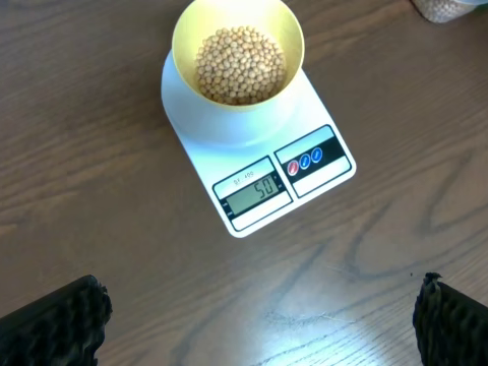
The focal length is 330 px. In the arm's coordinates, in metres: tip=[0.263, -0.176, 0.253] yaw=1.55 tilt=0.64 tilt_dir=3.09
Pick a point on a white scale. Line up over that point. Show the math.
White scale: at (263, 177)
Spot straight below the gripper: (256, 259)
Gap right in the picture ≈ 0.006 m
Gap up in the picture ≈ 0.084 m
Picture right, in the arm's axes = (cos(yaw), sin(yaw)) = (cos(1.55), sin(1.55)) = (0.021, 1.000)
Picture up, in the arm's axes = (-sin(yaw), cos(yaw)) = (-1.000, 0.021)
Move = gap right * picture right + gap up * picture up = 0.006 * (0.021, 1.000) + 0.084 * (-1.000, 0.021) = (-0.084, 0.008) m
Goal = tip + move = (0.263, -0.176) + (-0.084, 0.008) = (0.179, -0.168) m
Length of the move = sqrt((-0.084)^2 + 0.008^2) = 0.084 m
Already lined up (within 0.02 m)? 0.084 >= 0.02, so no
